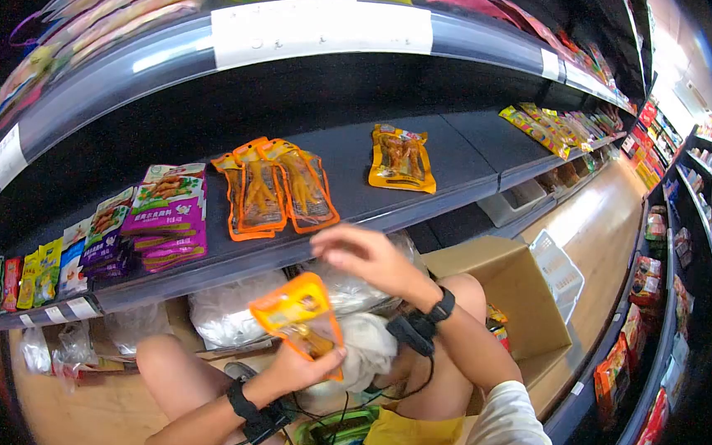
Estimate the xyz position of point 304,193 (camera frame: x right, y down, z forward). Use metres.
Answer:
(-0.083, -0.046, 0.403)

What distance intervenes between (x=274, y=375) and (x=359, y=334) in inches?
4.50

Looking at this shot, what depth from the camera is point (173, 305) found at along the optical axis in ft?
1.43

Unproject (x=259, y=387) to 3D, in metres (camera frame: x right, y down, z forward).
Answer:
(-0.112, 0.199, 0.243)

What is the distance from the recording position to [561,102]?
39.37 inches

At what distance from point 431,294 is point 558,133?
907mm

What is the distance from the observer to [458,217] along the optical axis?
0.84 meters

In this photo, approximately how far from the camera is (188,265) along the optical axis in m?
0.33

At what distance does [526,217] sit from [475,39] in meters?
1.00

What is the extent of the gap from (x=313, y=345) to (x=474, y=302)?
25.2 centimetres

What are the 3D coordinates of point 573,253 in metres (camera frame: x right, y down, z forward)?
(1.176, 0.184, 0.999)

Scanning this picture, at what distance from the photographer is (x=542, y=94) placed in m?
0.94

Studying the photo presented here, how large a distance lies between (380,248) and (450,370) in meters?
0.21

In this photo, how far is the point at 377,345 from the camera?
0.28 metres

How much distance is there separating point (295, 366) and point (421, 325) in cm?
16.6

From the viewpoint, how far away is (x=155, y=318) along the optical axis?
493 millimetres

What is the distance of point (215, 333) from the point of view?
1.575 ft

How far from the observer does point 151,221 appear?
25.5 cm
